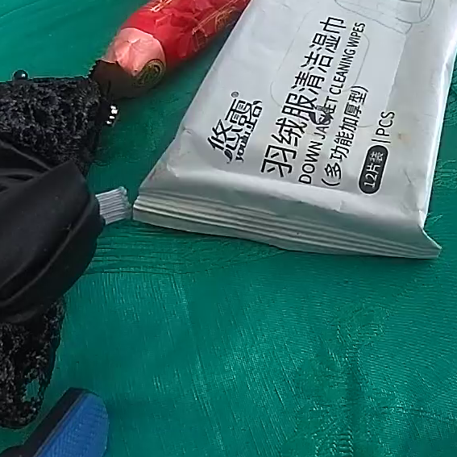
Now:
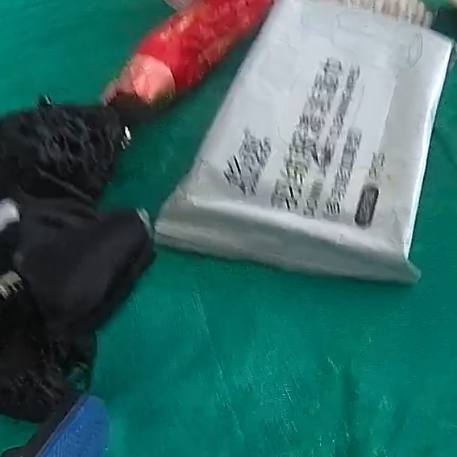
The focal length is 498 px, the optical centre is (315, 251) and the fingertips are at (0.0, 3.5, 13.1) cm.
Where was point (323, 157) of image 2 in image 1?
[322, 117]
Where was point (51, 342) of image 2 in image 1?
[1, 329]
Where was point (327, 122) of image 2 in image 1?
[327, 80]
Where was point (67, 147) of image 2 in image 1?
[33, 116]
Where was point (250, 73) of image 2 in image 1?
[241, 36]
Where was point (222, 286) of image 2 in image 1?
[208, 268]
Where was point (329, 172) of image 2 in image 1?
[328, 133]
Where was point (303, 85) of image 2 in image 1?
[300, 45]
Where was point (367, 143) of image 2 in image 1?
[373, 101]
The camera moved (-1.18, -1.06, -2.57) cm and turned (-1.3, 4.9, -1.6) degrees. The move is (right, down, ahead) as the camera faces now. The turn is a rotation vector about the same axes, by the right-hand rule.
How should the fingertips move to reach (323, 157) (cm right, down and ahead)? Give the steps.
Match in image 1: (322, 117)
Lens distortion: small
Without the rotation = (322, 117) rotated by (1.3, -4.9, 1.6) degrees = (283, 104)
Parallax in y = 104 - 157 = -53 px
Pixels from centre = 104 - 251 = -147 px
Depth = (focal length * move down - pixels from centre * move ahead) / parallax = (498 * (-1.06) - (-147) * (-2.57)) / (-53) = (-527.88 - 377.79) / (-53) = -905.67 / (-53) = 17.1 cm
Right of the camera = (x - centre x) * depth / focal length = (323 - 315) * 17.1 / 498 = 0.3 cm
Down from the camera = (y - centre y) * depth / focal length = (157 - 251) * 17.1 / 498 = -3.2 cm
Offset = (right, down, depth) - fingertips = (0.3, -3.2, 17.1) - (0.0, 3.5, 13.1) = (0.3, -6.7, 4.0) cm
Between the fingers? no
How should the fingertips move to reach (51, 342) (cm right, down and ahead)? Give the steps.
Match in image 1: (1, 329)
Lens distortion: too large to triangulate
Depth by eye: about 11.6 cm
Right of the camera: about -6.9 cm
Down from the camera: about 2.4 cm
Offset = (right, down, depth) - fingertips = (-6.9, 2.4, 11.6) - (0.0, 3.5, 13.1) = (-6.9, -1.1, -1.5) cm
Between the fingers? no
